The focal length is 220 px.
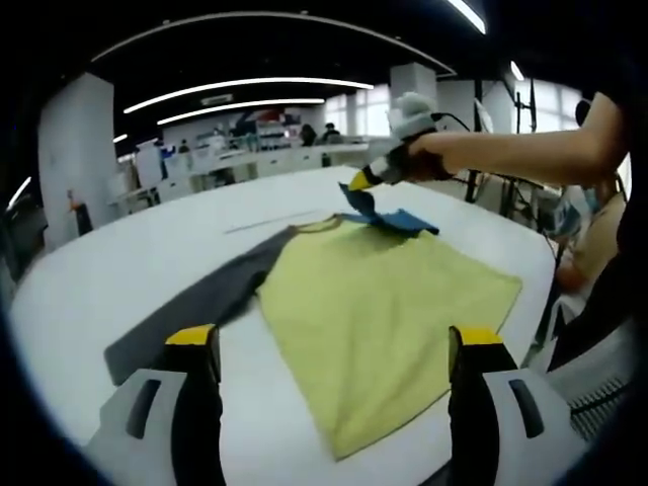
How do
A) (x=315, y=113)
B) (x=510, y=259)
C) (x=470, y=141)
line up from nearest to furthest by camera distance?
(x=470, y=141), (x=510, y=259), (x=315, y=113)

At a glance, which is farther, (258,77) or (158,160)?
(258,77)

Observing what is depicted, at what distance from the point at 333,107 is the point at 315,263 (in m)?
6.518

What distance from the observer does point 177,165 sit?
1.765 metres

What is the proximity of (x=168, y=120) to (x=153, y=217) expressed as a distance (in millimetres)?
5441

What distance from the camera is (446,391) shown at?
14.7cm

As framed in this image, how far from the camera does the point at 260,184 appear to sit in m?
0.924

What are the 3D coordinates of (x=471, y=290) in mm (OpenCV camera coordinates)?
(208, 76, 268)

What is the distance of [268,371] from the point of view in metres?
0.186

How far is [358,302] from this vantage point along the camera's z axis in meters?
0.270

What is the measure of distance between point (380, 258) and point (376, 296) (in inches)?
3.50

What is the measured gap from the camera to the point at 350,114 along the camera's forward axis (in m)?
5.191

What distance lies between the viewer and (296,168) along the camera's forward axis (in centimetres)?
247.0

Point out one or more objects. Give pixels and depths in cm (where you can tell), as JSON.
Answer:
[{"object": "big white table", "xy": [122, 273]}, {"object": "blue sleeve", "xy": [400, 217], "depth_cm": 51.3}, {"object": "gray sleeve", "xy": [203, 299], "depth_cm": 27.1}]

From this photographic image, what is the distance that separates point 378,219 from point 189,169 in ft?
7.460

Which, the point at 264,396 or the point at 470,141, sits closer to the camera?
the point at 264,396

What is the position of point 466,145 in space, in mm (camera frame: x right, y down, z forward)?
(178, -126, 227)

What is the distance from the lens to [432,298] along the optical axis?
0.265 meters
